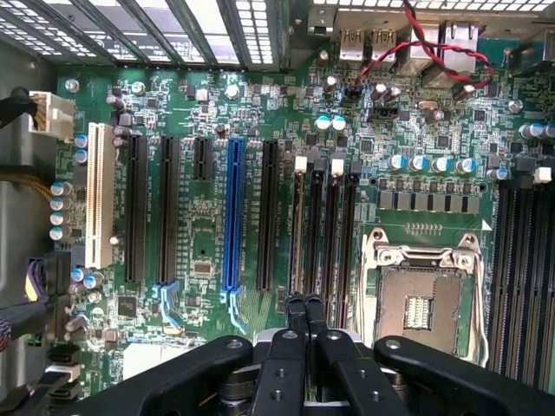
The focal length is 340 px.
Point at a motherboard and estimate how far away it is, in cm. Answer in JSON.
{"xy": [220, 194], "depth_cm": 21.1}
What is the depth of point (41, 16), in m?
0.151
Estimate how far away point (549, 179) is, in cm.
18.6
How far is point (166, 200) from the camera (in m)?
0.206
